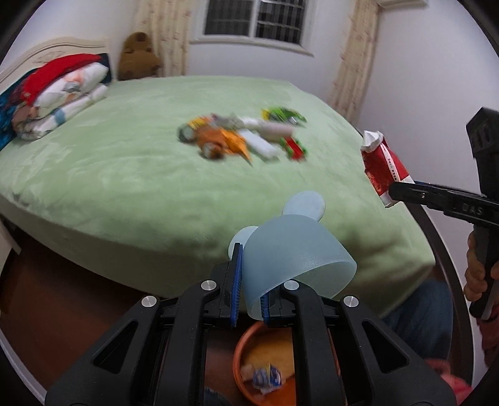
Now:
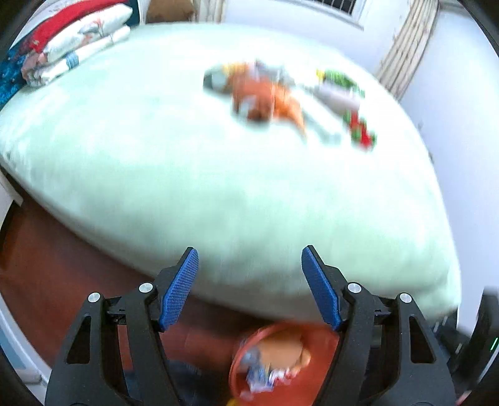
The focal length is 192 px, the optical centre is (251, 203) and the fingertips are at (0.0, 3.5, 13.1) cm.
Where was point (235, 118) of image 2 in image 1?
[202, 158]
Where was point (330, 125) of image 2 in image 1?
[268, 151]
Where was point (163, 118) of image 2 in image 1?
[153, 163]
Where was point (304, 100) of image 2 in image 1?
[249, 137]
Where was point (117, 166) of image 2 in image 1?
[128, 193]
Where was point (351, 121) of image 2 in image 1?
[287, 143]
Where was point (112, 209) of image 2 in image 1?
[127, 222]
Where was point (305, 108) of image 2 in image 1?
[250, 143]
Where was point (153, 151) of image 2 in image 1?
[151, 183]
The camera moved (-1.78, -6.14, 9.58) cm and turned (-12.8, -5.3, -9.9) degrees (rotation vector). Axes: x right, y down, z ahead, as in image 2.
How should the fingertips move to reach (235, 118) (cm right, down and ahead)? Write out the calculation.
Same point in image 1: (202, 158)
Lens distortion: too large to triangulate
Depth ≈ 21.3 cm
Right of the camera ≈ -1.9 cm
Down from the camera ≈ -10.1 cm
Offset = (right, down, depth) − fingertips = (-1.9, -10.1, 21.3) − (0.0, 3.5, 13.1) = (-1.9, -13.6, 8.2) cm
Between the fingers? no
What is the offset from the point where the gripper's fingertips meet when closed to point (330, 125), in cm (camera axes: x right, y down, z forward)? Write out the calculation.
Same point in image 1: (268, 151)
Lens distortion: too large to triangulate
Depth ≈ 23.1 cm
Right of the camera ≈ 10.8 cm
Down from the camera ≈ -10.5 cm
Offset = (right, down, depth) − fingertips = (10.8, -10.5, 23.1) − (0.0, 3.5, 13.1) = (10.8, -14.0, 10.0) cm
Between the fingers? no
